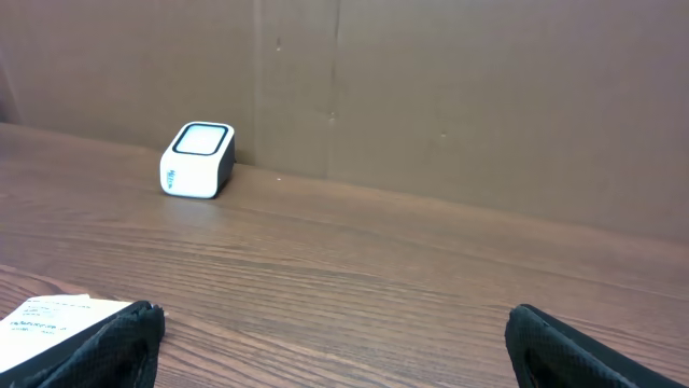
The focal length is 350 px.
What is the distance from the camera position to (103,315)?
27.3 cm

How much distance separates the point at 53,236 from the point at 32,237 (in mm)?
21

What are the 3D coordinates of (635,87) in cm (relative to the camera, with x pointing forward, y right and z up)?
(49.8, 42.3, 15.1)

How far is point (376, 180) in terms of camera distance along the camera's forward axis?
0.65 metres

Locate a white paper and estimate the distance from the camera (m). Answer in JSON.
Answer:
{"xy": [43, 313], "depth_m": 0.268}

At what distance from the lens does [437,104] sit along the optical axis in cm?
57.0

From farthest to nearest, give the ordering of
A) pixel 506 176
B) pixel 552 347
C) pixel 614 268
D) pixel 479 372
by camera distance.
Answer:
pixel 506 176 → pixel 614 268 → pixel 479 372 → pixel 552 347

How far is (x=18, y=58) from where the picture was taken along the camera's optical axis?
2.428ft

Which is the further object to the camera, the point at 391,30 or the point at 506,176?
the point at 506,176

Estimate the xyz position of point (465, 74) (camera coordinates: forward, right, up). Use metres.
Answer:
(0.543, 0.194, 0.184)

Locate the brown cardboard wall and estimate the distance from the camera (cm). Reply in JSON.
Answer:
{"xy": [483, 97], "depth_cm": 55.0}

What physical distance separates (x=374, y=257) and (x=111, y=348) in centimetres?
39.3

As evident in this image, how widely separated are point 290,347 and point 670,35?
0.62 metres

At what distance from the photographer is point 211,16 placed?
23.67 inches

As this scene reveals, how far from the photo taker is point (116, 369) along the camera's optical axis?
0.247 ft

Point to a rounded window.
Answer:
(198,160)

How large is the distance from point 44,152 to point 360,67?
620mm

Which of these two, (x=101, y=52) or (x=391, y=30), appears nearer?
(x=391, y=30)

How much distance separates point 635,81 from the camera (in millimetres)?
495

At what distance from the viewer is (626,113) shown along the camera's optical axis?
0.51 m
